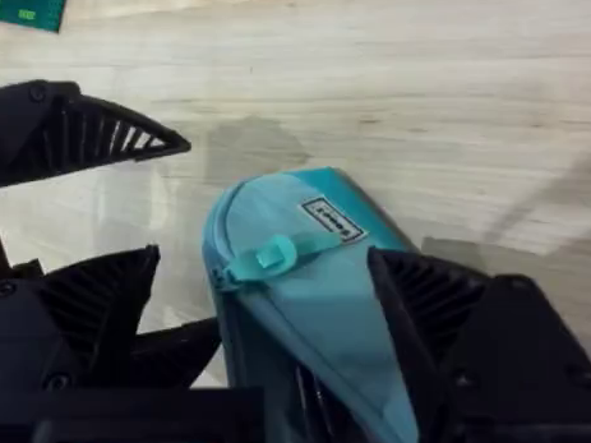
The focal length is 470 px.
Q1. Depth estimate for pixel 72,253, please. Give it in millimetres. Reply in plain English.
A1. Seen from the camera, pixel 72,253 lies at a depth of 433 mm.

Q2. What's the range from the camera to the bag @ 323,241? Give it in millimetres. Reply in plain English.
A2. The bag @ 323,241 is at a depth of 230 mm.

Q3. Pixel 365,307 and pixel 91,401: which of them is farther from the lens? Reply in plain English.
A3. Measured from the camera, the farther of pixel 365,307 and pixel 91,401 is pixel 365,307.

